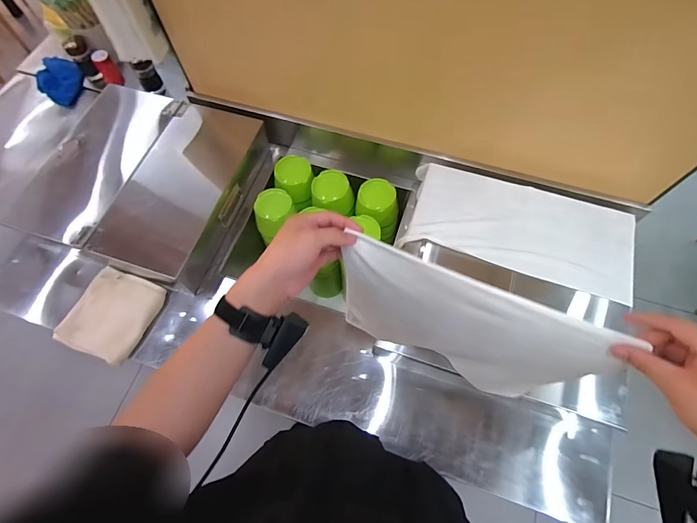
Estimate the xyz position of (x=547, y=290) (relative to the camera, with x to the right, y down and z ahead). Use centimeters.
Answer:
(38.0, 5.5, 72.6)

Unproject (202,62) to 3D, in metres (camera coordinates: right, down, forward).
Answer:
(-0.354, -0.482, 0.917)

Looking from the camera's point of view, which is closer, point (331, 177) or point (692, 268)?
point (331, 177)

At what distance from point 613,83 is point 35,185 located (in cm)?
122.7

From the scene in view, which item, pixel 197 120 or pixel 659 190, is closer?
pixel 659 190

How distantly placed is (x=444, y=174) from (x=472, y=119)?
130mm

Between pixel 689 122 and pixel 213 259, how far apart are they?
96.0cm

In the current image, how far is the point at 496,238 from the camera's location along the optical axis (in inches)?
30.58

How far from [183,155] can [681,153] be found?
1.040 meters

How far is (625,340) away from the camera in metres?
0.406

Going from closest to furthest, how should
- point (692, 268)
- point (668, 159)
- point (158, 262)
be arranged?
point (668, 159)
point (158, 262)
point (692, 268)

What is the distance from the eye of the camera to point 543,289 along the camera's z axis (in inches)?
28.71

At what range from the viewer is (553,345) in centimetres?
46.6

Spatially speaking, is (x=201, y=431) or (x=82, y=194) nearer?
(x=201, y=431)

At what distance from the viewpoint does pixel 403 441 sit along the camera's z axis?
0.716 metres

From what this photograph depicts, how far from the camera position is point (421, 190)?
83.2 centimetres

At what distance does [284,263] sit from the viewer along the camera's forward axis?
0.433m

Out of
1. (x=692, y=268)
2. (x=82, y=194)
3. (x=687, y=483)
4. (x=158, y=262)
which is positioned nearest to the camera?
(x=687, y=483)

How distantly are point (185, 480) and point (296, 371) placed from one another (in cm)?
37.5

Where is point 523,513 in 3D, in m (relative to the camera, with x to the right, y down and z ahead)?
(0.635, 0.915, 1.375)

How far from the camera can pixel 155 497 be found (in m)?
0.367

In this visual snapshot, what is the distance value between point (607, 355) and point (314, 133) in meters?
0.830

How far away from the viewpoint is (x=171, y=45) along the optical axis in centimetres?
88.0
